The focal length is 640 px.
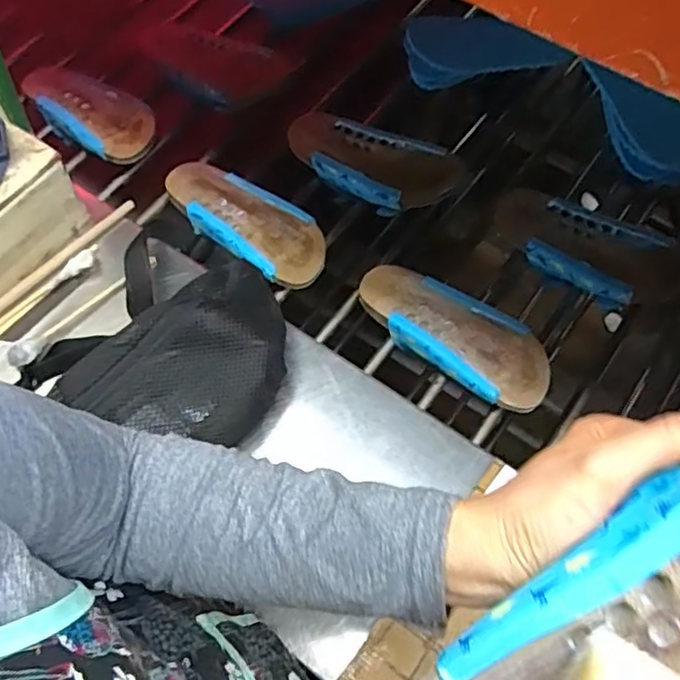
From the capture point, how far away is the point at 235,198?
720 mm

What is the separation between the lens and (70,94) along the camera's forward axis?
2.594 feet

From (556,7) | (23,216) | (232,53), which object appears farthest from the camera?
(232,53)

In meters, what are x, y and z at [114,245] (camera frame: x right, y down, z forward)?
(-0.245, -0.101, 0.694)

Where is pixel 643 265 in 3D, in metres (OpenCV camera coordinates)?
(0.321, -0.077, 0.687)

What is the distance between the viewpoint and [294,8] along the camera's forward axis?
926 mm

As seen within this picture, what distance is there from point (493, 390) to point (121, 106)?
0.547 m

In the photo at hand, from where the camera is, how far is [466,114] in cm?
119.6

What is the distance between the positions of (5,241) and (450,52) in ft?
1.885

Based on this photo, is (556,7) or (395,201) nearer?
(556,7)

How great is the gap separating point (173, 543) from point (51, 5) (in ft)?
3.094

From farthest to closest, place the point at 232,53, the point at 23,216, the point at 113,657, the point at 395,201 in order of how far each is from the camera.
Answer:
the point at 232,53
the point at 395,201
the point at 23,216
the point at 113,657

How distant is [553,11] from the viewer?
269 millimetres

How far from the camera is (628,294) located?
0.678 m

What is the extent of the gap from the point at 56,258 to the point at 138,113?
0.222 m

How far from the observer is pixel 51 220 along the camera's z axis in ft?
2.122

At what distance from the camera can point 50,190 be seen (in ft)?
2.060

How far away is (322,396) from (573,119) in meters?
0.916

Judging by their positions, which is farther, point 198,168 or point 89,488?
point 198,168

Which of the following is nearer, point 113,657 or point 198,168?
point 113,657

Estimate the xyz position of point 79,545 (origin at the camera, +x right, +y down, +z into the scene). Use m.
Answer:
(-0.124, 0.098, 0.296)

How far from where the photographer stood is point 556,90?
1.184 meters

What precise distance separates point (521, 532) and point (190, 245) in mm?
526
